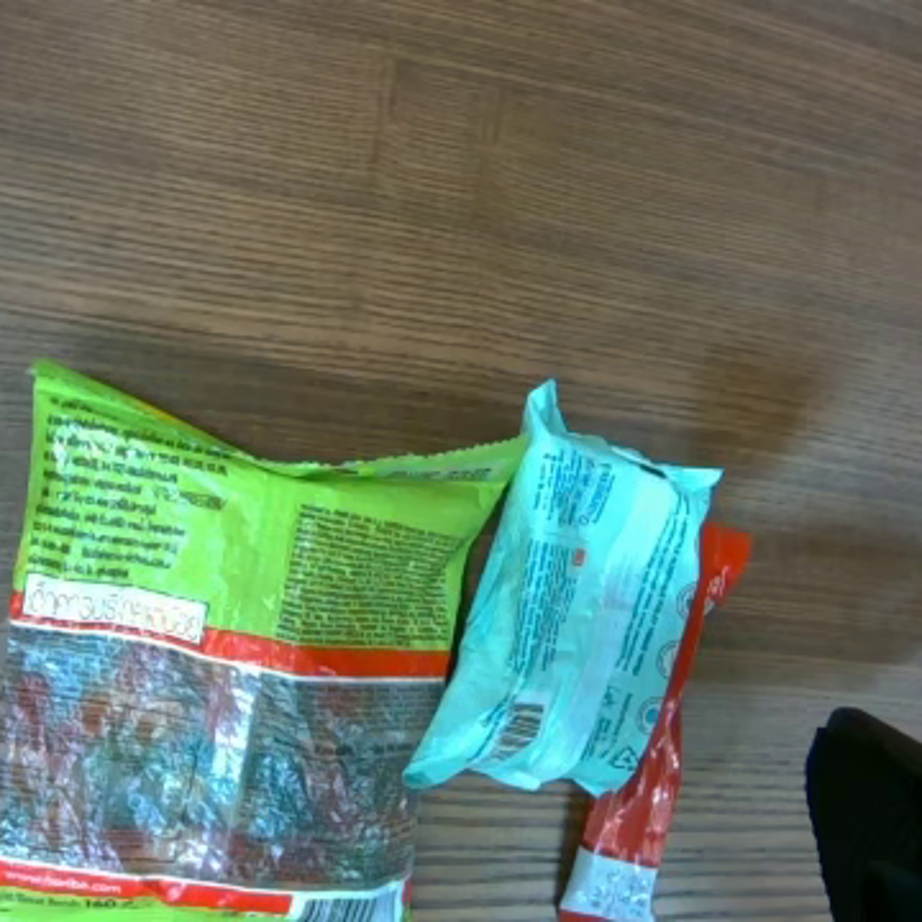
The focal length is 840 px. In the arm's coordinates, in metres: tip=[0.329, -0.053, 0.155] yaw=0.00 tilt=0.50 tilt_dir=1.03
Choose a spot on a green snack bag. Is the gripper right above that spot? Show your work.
Green snack bag: pixel (234, 600)
Spot straight below the gripper: (262, 567)
Offset right in the image ≈ -0.008 m
Offset up in the image ≈ -0.009 m
Image right, in the arm's axes = (cos(yaw), sin(yaw)) = (cos(0.00), sin(0.00)) = (1.000, 0.000)
Image up, in the arm's axes = (-sin(yaw), cos(yaw)) = (0.000, 1.000)
Move = offset right × image right + offset up × image up = -0.008 × (1.000, 0.000) + (-0.009) × (0.000, 1.000) = (-0.008, -0.009) m
New position = tip + move = (0.329, -0.053) + (-0.008, -0.009) = (0.321, -0.062) m
Distance to move = √((-0.008)² + (-0.009)²) = 0.012 m
Lined up (within 0.02 m)? 0.012 < 0.02, so yes
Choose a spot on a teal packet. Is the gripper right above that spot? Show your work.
Teal packet: pixel (546, 715)
Spot straight below the gripper: (262, 567)
Offset right in the image ≈ 0.083 m
Offset up in the image ≈ -0.047 m
Image right, in the arm's axes = (cos(yaw), sin(yaw)) = (cos(0.00), sin(0.00)) = (1.000, 0.000)
Image up, in the arm's axes = (-sin(yaw), cos(yaw)) = (0.000, 1.000)
Move = offset right × image right + offset up × image up = 0.083 × (1.000, 0.000) + (-0.047) × (0.000, 1.000) = (0.083, -0.047) m
New position = tip + move = (0.329, -0.053) + (0.083, -0.047) = (0.412, -0.100) m
Distance to move = √(0.083² + (-0.047)²) = 0.095 m
Lined up (within 0.02 m)? 0.095 ≥ 0.02, so no
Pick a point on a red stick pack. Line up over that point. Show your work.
Red stick pack: pixel (628, 828)
Spot straight below the gripper: (262, 567)
Offset right in the image ≈ 0.126 m
Offset up in the image ≈ -0.097 m
Image right, in the arm's axes = (cos(yaw), sin(yaw)) = (cos(0.00), sin(0.00)) = (1.000, 0.000)
Image up, in the arm's axes = (-sin(yaw), cos(yaw)) = (0.000, 1.000)
Move = offset right × image right + offset up × image up = 0.126 × (1.000, 0.000) + (-0.097) × (0.000, 1.000) = (0.126, -0.097) m
New position = tip + move = (0.329, -0.053) + (0.126, -0.097) = (0.455, -0.150) m
Distance to move = √(0.126² + (-0.097)²) = 0.159 m
Lined up already (within 0.02 m)? 0.159 ≥ 0.02, so no
